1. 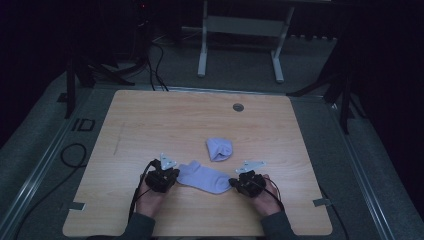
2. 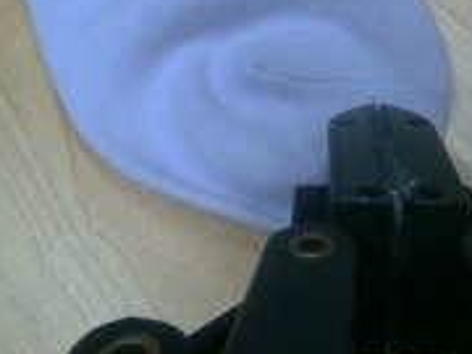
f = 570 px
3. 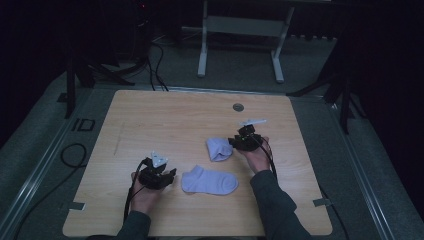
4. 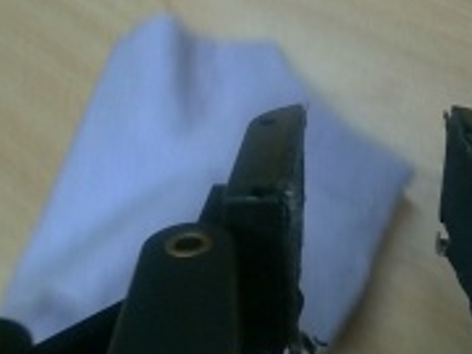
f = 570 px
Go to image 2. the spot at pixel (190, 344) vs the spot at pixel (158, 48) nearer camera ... spot at pixel (190, 344)
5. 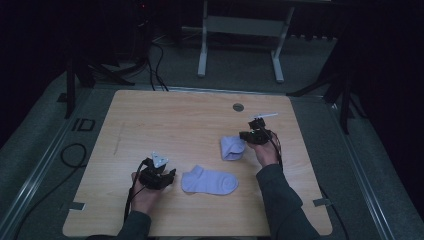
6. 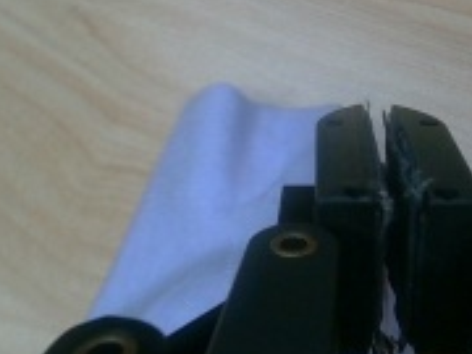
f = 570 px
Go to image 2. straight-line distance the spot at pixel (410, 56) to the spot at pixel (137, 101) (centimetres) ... 5.1
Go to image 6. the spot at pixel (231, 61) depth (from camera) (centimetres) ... 19.4
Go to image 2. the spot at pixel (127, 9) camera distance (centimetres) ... 11.7
